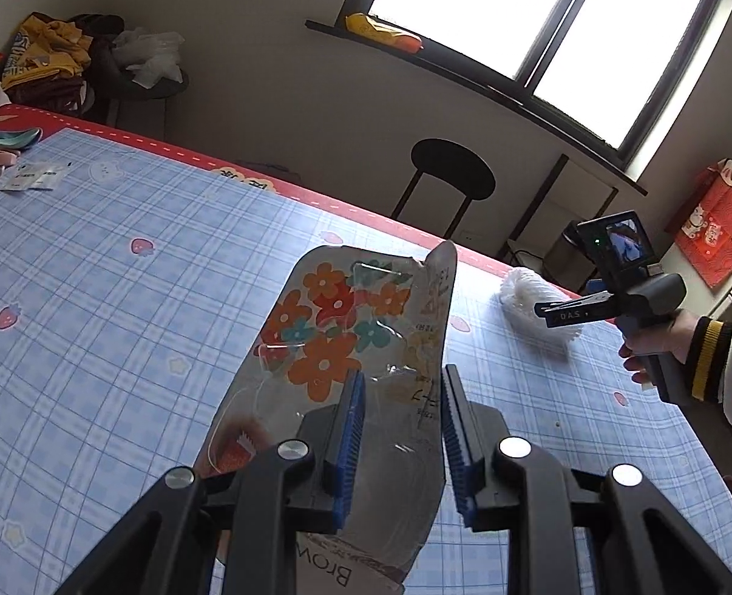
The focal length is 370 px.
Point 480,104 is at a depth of 43.4 in.
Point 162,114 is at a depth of 37.3 in.
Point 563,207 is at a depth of 54.5 in.
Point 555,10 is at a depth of 36.9 in.
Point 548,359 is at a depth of 16.8 in.
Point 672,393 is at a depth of 10.9 in.
